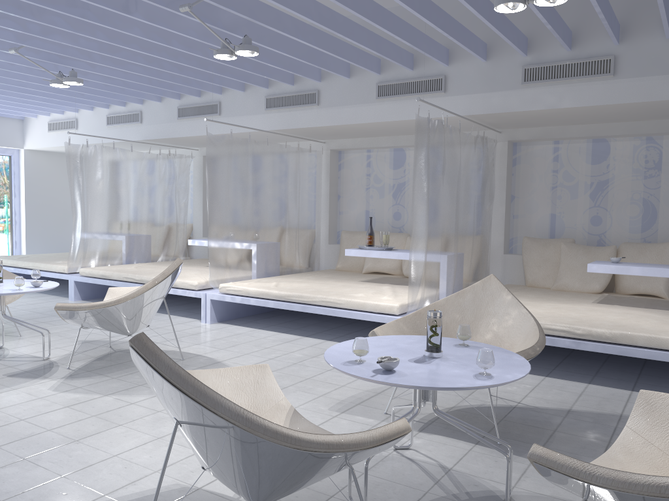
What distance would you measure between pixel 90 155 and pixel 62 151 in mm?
2769

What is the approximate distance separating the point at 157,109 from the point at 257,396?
233 inches

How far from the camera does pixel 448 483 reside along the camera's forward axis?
2.41 metres

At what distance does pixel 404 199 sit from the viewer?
6.88 meters

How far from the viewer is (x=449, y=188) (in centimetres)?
492

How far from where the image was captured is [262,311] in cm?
630

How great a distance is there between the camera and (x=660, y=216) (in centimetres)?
545

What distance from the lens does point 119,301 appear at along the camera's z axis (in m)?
3.87

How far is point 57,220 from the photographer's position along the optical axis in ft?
31.5

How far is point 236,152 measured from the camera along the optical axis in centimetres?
593

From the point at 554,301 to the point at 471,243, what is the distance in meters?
0.92

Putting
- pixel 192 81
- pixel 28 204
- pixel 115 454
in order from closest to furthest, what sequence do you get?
pixel 115 454 → pixel 192 81 → pixel 28 204

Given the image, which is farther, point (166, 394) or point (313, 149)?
point (313, 149)

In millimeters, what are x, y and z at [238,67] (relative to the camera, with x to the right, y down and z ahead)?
(-910, -1730, 5470)

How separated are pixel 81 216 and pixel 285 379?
4234 millimetres

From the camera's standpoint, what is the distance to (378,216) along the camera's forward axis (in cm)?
708

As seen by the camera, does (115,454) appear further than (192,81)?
No

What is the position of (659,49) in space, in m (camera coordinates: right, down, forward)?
(2.44, -1.51, 4.35)

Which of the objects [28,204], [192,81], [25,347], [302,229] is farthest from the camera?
[28,204]

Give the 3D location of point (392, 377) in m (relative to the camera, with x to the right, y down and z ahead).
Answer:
(0.21, 0.45, 2.07)

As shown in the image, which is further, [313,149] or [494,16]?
[313,149]

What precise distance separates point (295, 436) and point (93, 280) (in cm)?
567

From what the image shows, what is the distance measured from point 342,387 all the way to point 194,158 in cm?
566
